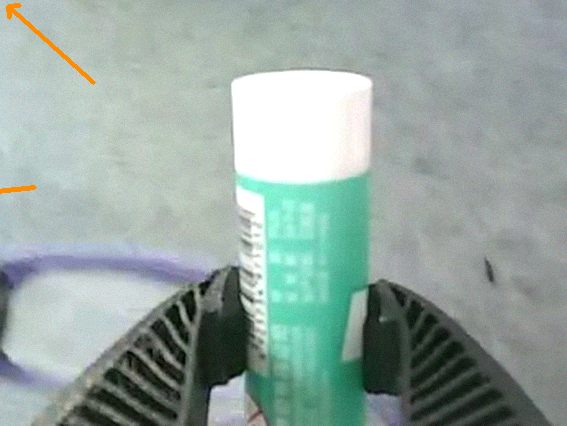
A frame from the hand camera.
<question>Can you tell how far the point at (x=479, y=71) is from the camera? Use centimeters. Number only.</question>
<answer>46.2</answer>
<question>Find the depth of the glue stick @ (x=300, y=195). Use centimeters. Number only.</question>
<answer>11.8</answer>
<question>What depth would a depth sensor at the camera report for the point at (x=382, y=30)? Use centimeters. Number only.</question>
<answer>50.4</answer>
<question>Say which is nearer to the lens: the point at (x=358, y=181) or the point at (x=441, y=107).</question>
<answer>point at (x=358, y=181)</answer>
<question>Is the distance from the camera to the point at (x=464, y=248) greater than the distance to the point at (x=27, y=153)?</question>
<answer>No.</answer>
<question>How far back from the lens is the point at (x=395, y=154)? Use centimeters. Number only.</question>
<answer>45.4</answer>
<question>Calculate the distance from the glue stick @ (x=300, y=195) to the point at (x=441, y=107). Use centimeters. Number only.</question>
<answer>36.0</answer>
